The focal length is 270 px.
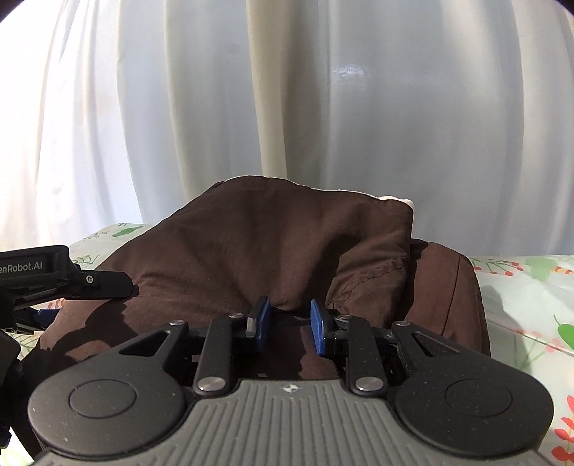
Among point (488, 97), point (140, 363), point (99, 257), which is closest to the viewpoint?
point (140, 363)

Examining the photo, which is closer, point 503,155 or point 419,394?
point 419,394

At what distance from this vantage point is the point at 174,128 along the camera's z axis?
520 mm

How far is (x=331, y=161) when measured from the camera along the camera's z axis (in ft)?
1.491

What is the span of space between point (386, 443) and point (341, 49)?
19.55 inches

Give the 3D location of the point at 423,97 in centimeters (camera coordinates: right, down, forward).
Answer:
(21.3, -23.9, 35.4)

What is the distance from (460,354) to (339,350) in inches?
1.64

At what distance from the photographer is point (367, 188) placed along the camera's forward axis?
0.453 meters

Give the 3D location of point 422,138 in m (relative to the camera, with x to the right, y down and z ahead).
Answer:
(0.215, -0.175, 0.384)

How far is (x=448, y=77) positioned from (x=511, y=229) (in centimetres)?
29.0

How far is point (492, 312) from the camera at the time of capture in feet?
0.774

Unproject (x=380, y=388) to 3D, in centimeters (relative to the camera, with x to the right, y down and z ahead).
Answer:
(2.0, 3.4, 5.3)

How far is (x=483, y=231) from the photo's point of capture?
15.57 inches

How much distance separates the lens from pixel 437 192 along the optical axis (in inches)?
16.08

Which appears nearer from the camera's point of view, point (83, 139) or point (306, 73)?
point (306, 73)

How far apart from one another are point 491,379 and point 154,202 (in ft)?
2.431

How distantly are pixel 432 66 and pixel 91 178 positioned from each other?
3.127 ft

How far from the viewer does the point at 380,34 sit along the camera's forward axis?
328mm

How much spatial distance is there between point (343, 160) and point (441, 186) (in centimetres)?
18.1

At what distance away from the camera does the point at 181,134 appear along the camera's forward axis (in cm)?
52.6

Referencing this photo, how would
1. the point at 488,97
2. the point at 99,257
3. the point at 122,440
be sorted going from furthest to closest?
the point at 99,257 > the point at 488,97 > the point at 122,440

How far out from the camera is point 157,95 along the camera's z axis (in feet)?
1.690

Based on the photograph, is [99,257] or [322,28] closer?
[322,28]
